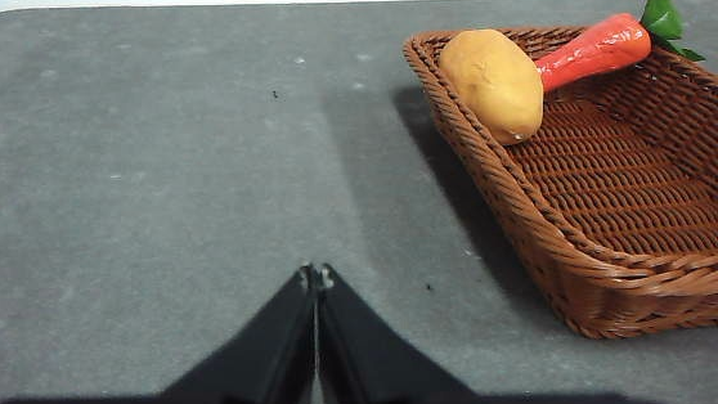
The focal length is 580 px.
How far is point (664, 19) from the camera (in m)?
0.440
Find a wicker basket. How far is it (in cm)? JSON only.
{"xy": [605, 202], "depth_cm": 35.5}
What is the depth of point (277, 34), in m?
0.642
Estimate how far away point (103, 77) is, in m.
0.530
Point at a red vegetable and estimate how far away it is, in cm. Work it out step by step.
Position in the image: (616, 43)
Edges: (585, 31), (601, 72)
Span in the image = √((601 - 585)² + (72 - 31)²) = 44 px
Actual span ≈ 3.3 cm
Depth = focal length × actual span / span in the image = 580 × 3.3 / 44 = 43.5 cm
